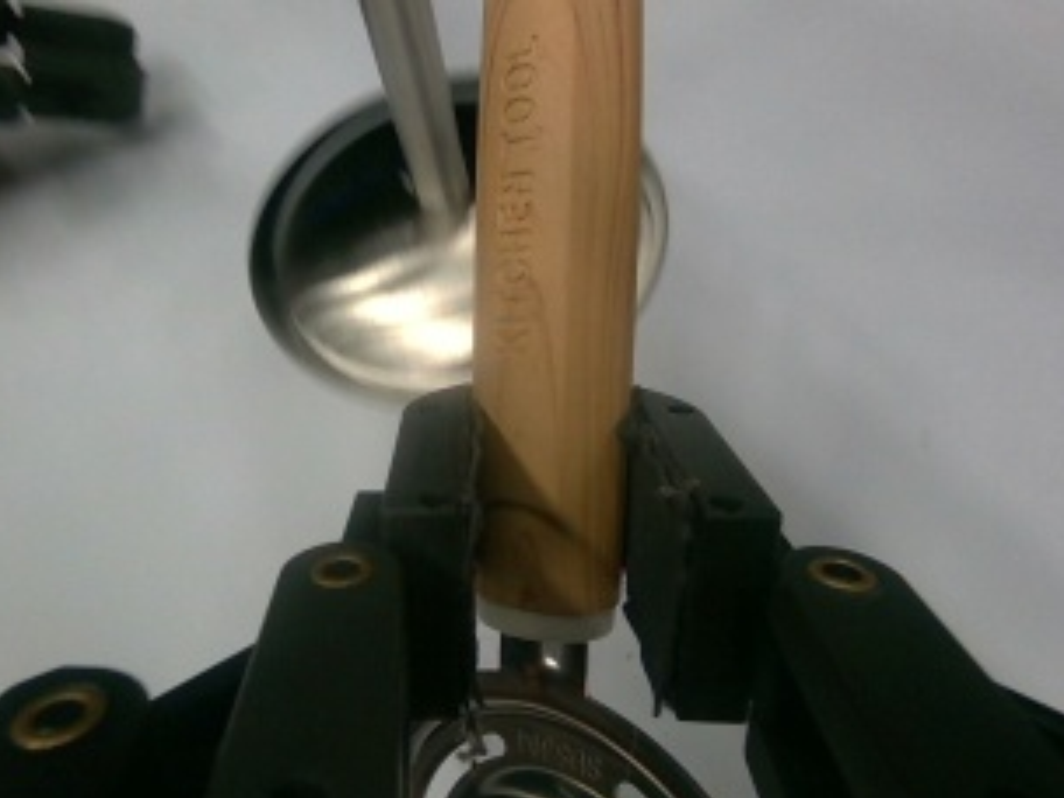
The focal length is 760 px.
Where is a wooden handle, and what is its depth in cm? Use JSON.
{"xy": [561, 43], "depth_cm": 9.3}
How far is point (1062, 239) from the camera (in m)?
0.237
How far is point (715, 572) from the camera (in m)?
0.074
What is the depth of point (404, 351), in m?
0.248
